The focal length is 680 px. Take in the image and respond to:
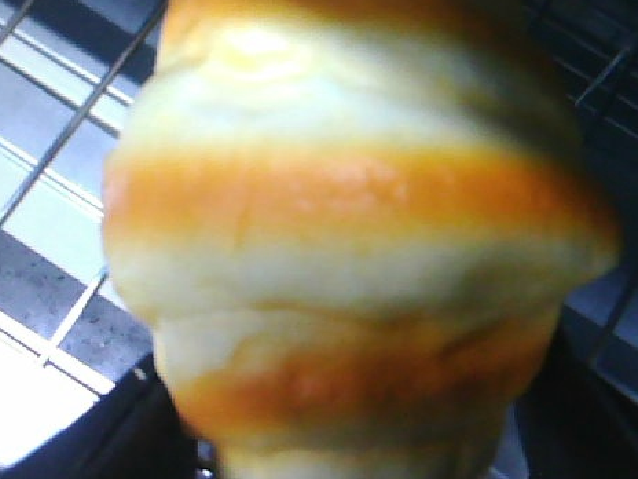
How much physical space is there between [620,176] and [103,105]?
0.144 m

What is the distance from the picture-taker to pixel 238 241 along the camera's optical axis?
81 mm

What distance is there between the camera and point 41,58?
0.565 feet

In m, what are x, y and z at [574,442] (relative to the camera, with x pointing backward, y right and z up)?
(-0.091, 0.034, -0.027)

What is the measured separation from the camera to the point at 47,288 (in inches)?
8.00

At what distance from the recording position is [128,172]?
8.9 centimetres

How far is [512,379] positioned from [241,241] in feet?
0.137

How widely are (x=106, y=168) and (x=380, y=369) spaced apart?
47 millimetres

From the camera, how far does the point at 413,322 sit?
0.267 ft

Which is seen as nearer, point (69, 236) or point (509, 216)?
point (509, 216)

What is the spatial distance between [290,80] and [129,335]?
0.140 m

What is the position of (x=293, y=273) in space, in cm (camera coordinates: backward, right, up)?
(-8.0, -0.3, -0.4)

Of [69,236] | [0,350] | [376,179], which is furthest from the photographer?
[0,350]

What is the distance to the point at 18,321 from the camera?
20.1 centimetres

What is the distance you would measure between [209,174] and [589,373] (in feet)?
0.199

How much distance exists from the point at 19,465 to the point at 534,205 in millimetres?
67

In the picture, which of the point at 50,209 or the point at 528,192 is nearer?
the point at 528,192

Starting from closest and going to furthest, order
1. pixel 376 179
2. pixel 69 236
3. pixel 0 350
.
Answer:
1. pixel 376 179
2. pixel 69 236
3. pixel 0 350

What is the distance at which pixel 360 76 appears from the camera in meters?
0.080

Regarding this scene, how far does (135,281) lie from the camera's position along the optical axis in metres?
0.088

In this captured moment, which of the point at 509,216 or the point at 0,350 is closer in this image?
the point at 509,216

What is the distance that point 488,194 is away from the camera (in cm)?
7.7

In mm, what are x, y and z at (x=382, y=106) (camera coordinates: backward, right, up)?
(-79, 8, 16)
